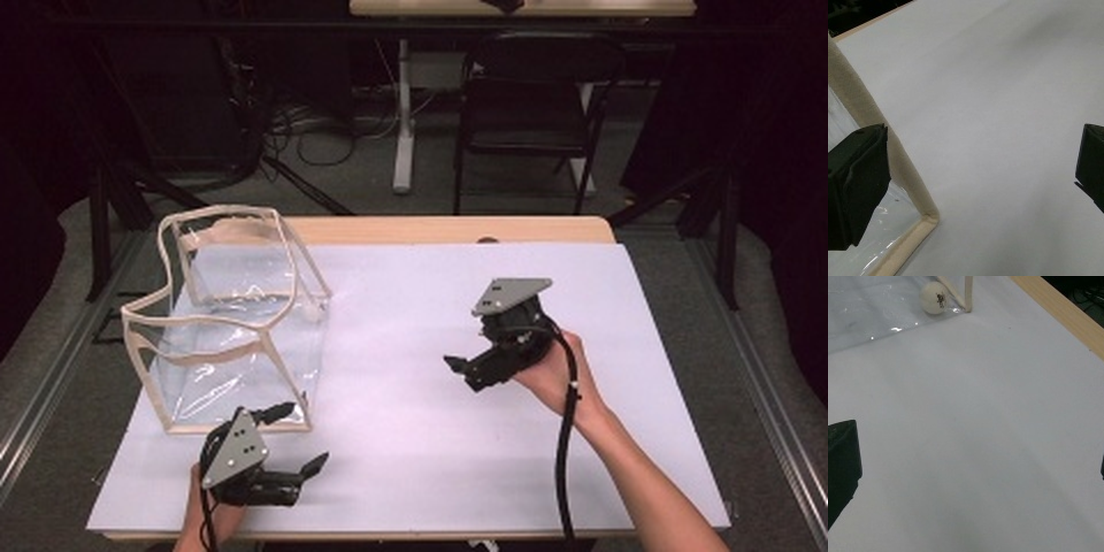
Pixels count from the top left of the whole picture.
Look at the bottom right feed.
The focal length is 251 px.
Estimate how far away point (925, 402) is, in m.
0.269
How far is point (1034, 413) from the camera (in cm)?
28.2
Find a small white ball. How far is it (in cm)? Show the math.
Pixel: (934, 298)
Opposite edges: (920, 297), (945, 297)
Span in pixels = 945 − 920 = 25 px
Real span ≈ 3.3 cm
Depth = focal length × real span / span in pixels = 251 × 3.3 / 25 = 33.1 cm
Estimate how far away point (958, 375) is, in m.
0.295
